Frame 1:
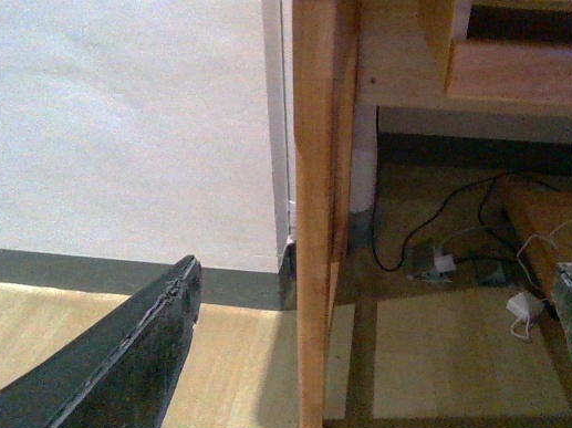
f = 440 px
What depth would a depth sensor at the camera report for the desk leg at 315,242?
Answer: around 49.1cm
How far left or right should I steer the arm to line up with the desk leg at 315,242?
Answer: left 3.2cm
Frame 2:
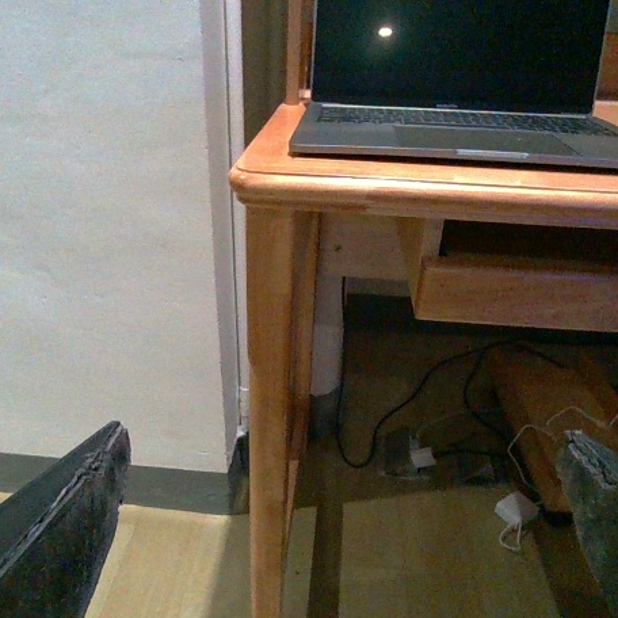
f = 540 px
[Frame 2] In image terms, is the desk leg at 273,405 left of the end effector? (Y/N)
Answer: Y
